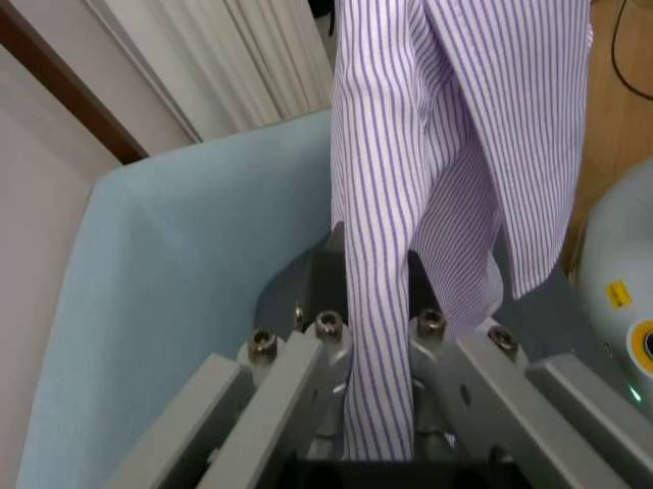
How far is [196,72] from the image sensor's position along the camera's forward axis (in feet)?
3.36

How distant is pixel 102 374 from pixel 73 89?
1.238 feet

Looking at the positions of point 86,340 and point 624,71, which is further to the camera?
point 624,71

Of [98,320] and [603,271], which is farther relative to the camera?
[603,271]

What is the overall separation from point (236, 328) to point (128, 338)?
0.875ft

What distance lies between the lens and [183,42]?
961 millimetres

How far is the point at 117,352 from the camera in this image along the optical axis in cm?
47.4

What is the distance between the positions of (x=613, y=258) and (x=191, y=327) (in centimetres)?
84.9

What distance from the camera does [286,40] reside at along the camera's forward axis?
110.0 cm

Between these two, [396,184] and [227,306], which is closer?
[396,184]

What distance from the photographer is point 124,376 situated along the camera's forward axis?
0.47 m

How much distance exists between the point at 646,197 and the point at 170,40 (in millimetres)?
1205

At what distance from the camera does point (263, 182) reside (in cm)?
64.8

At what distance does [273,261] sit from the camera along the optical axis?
2.549 feet

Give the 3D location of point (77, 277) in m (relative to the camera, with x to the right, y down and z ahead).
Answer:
(-0.385, 0.035, 0.514)

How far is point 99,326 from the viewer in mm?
477

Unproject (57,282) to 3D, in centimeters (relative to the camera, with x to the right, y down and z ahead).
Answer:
(-42.5, 4.2, 52.5)
